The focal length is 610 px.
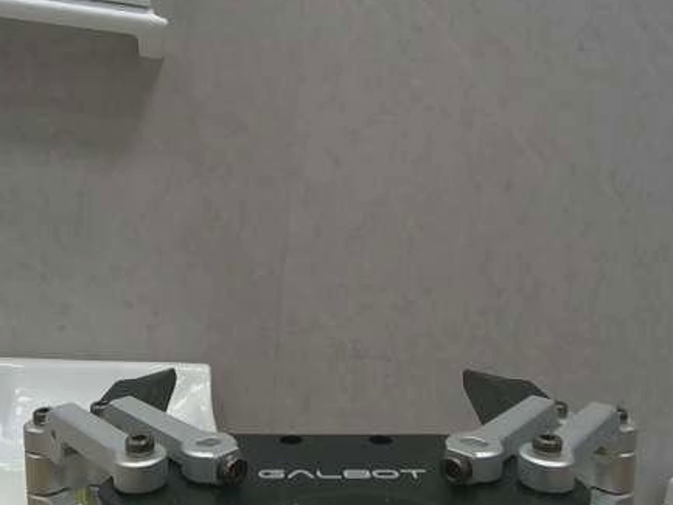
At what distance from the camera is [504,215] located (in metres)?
0.855

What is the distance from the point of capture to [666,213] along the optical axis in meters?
0.928

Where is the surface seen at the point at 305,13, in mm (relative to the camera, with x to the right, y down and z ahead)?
(-40, -303, 759)

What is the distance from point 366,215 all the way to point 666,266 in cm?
47.5

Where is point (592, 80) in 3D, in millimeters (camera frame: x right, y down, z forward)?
(362, -246, 881)

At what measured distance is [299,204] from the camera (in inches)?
30.42

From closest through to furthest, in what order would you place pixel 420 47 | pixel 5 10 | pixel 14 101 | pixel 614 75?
pixel 5 10
pixel 14 101
pixel 420 47
pixel 614 75

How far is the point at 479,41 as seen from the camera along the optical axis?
2.721 ft

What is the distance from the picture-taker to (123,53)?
2.293 feet

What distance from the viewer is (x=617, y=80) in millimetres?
892

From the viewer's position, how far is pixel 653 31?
90.4 centimetres

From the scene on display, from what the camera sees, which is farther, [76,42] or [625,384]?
[625,384]

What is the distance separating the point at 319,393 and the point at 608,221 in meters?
0.485

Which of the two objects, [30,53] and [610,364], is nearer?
[30,53]

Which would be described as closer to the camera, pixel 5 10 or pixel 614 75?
pixel 5 10

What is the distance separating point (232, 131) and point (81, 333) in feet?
1.004

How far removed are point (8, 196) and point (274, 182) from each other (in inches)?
12.39

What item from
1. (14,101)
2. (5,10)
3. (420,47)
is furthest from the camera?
(420,47)

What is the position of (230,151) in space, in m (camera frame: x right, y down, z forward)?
(-0.132, -0.126, 0.744)

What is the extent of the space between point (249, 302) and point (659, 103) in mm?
664

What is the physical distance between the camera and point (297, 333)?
0.784 meters

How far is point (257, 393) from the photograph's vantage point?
2.538ft

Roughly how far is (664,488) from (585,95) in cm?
60.1
